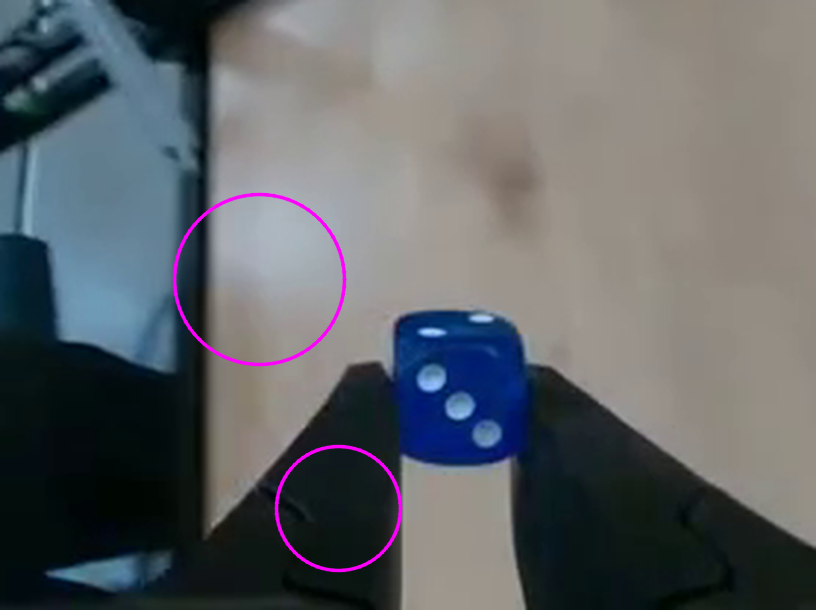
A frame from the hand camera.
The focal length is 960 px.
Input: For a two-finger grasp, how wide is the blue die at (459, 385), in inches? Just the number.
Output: 0.5
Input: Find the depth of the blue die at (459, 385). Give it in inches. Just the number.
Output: 3.9
